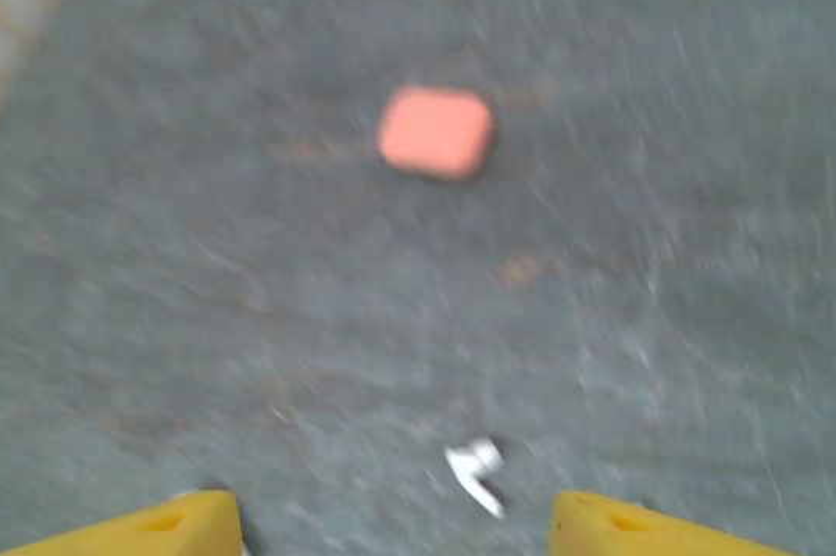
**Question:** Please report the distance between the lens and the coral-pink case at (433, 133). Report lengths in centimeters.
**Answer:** 32.3 centimeters

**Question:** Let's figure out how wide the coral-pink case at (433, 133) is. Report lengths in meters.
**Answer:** 0.064 meters

